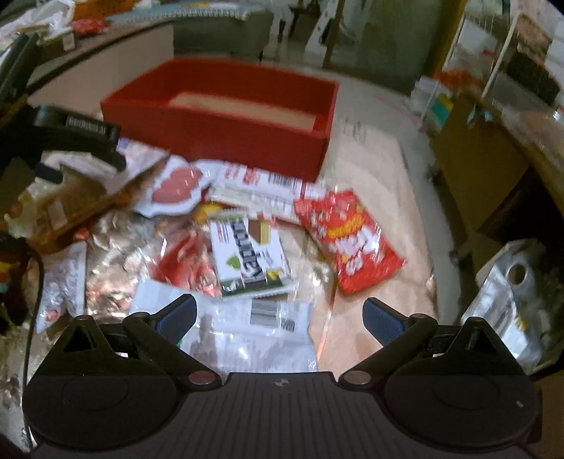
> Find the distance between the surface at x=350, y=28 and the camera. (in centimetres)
134.4
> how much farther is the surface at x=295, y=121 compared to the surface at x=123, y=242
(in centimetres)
15.6
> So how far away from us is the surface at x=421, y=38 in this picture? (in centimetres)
121.3
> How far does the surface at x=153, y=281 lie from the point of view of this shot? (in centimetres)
18.8
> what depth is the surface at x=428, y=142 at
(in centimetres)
109.9
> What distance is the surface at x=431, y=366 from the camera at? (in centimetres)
5.4
